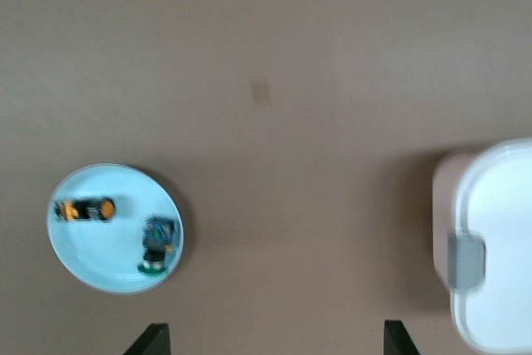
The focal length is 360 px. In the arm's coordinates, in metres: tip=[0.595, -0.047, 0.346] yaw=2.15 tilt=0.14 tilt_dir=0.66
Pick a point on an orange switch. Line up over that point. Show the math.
Orange switch: pixel (85, 210)
Where the gripper would land: (291, 179)
Offset right in the picture: about -0.275 m
Offset up in the picture: about -0.028 m
Picture right, in the arm's axes = (cos(yaw), sin(yaw)) = (cos(2.15), sin(2.15)) = (-0.547, 0.837)
Picture up, in the arm's axes = (-sin(yaw), cos(yaw)) = (-0.837, -0.547)
Move = offset right * picture right + offset up * picture up = -0.275 * (-0.547, 0.837) + (-0.028) * (-0.837, -0.547) = (0.174, -0.215) m
Goal = tip + move = (0.595, -0.047) + (0.174, -0.215) = (0.769, -0.262) m
Distance to move = sqrt(0.174^2 + (-0.215)^2) = 0.277 m
Lined up before moving (within 0.02 m)? 0.277 >= 0.02, so no
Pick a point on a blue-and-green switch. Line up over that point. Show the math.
Blue-and-green switch: pixel (157, 244)
Where the gripper would land: (291, 179)
Offset right in the picture: about -0.185 m
Offset up in the picture: about -0.080 m
Picture right, in the arm's axes = (cos(yaw), sin(yaw)) = (cos(2.15), sin(2.15)) = (-0.547, 0.837)
Picture up, in the arm's axes = (-sin(yaw), cos(yaw)) = (-0.837, -0.547)
Move = offset right * picture right + offset up * picture up = -0.185 * (-0.547, 0.837) + (-0.080) * (-0.837, -0.547) = (0.168, -0.111) m
Goal = tip + move = (0.595, -0.047) + (0.168, -0.111) = (0.763, -0.158) m
Distance to move = sqrt(0.168^2 + (-0.111)^2) = 0.201 m
Lined up before moving (within 0.02 m)? 0.201 >= 0.02, so no
